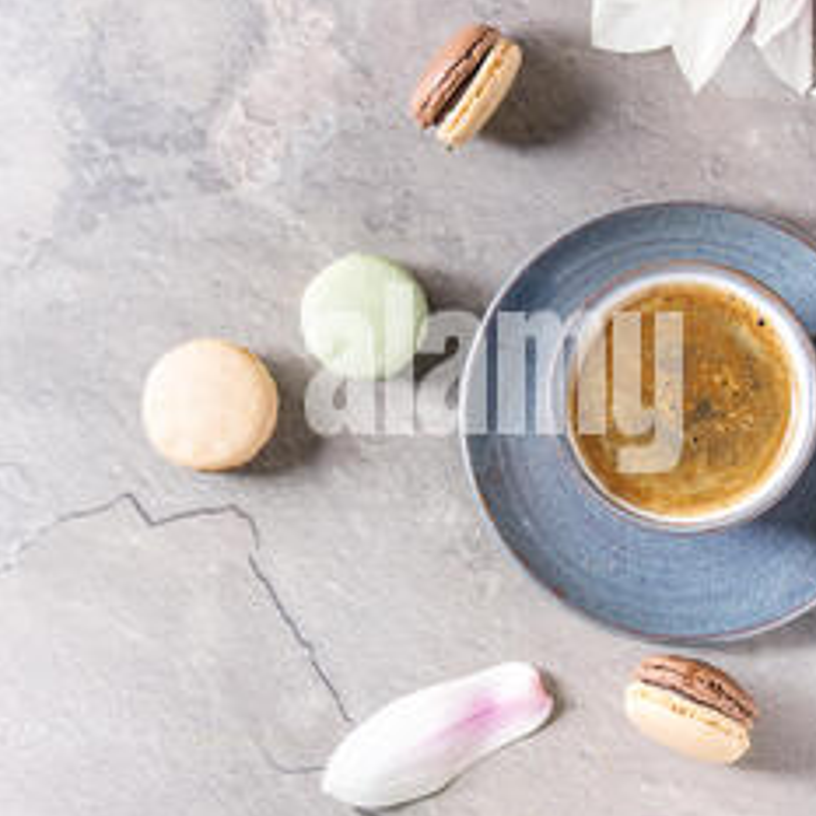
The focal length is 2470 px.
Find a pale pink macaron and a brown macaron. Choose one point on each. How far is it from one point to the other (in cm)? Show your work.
Pale pink macaron: at (211, 404), depth ≈ 83.8 cm
Brown macaron: at (691, 709), depth ≈ 82.9 cm
Difference across the image ≈ 19.2 cm
Depth difference = 83.8 − 82.9 = 0.9 cm
Total distance = √(difference across the image² + depth difference²) = √(19.2² + 0.9²) = 19.2 cm
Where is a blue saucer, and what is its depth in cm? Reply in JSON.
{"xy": [653, 555], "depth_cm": 83.7}
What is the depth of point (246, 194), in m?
0.859
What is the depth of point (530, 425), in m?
0.836
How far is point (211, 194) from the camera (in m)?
0.859
